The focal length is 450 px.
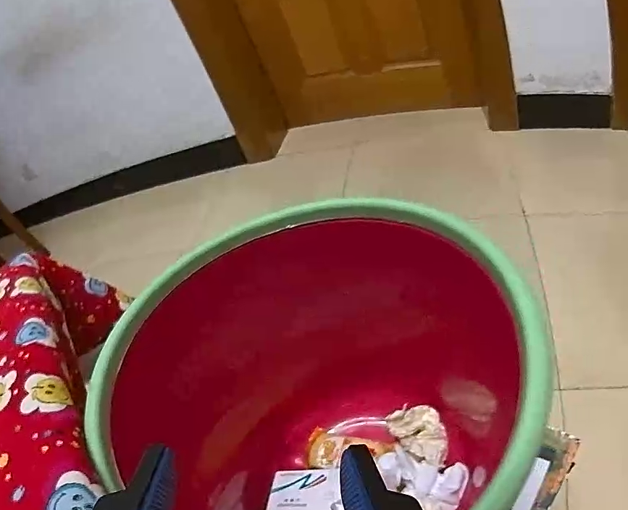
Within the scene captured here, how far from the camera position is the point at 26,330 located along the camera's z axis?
267 mm

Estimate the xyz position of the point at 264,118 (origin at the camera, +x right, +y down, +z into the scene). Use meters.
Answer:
(-0.175, -0.520, 1.633)

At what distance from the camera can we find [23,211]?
2.02 meters

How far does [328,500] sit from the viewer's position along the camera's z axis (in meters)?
0.35

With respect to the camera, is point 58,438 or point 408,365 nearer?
point 58,438

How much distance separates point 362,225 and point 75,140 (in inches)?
72.39

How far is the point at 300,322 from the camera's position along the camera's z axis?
33.9 centimetres

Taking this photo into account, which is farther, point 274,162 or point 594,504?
point 274,162

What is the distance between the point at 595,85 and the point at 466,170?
587 millimetres

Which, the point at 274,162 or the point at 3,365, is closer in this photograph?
the point at 3,365

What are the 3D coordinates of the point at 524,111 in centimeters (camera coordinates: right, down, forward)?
(69.5, -49.8, 131.5)

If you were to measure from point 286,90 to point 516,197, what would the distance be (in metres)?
0.98

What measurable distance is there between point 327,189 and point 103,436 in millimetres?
1214

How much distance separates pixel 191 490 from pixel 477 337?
227mm

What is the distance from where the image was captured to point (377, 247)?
0.960ft

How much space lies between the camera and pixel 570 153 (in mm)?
1194

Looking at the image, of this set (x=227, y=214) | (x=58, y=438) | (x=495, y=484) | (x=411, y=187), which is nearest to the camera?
(x=495, y=484)

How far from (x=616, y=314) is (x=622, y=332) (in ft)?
0.16

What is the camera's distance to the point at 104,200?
6.268 ft

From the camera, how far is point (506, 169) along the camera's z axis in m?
1.21

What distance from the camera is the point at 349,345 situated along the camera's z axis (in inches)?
14.19

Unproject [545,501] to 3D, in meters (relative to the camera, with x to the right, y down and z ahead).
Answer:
(0.223, 0.212, 0.329)

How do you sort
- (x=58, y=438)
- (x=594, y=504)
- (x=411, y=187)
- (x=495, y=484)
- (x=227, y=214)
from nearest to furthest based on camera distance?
(x=495, y=484) < (x=58, y=438) < (x=594, y=504) < (x=411, y=187) < (x=227, y=214)
